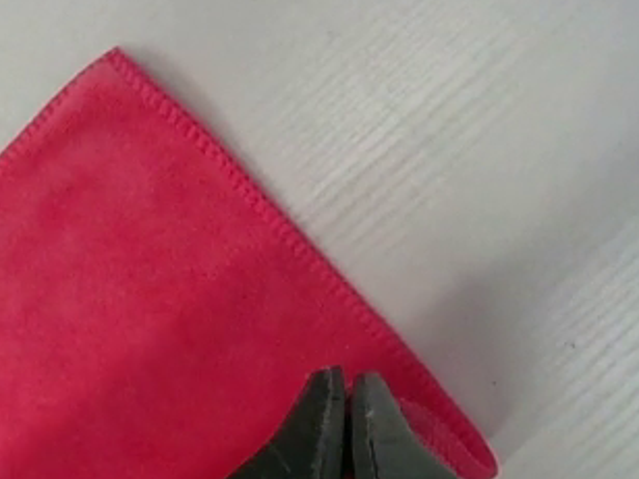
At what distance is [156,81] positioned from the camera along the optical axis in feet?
0.834

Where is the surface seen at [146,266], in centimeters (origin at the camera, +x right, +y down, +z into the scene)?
(-5.4, 0.9, 25.8)

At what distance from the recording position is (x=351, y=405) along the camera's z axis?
0.125 meters

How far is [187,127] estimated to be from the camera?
0.249 m

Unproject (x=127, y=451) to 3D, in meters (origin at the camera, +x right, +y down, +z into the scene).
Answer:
(-0.063, 0.069, 0.265)

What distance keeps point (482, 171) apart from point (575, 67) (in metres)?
0.039

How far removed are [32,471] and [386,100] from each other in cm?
16.8

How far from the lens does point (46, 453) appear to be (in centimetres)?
27.0

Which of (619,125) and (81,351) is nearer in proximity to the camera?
(619,125)

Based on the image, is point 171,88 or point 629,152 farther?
point 171,88

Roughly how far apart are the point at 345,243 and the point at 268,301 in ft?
0.098

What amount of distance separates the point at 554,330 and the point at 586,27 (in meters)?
0.087

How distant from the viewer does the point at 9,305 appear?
0.877 ft

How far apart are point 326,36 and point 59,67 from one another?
84 millimetres

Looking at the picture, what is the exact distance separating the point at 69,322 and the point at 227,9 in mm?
110

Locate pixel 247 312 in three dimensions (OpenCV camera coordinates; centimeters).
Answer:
(-2.2, 2.3, 25.4)

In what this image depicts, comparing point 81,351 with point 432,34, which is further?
point 81,351

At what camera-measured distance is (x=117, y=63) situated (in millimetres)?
251

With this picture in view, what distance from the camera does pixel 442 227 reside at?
242mm

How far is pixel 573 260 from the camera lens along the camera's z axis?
0.236 meters

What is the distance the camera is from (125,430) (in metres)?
0.265
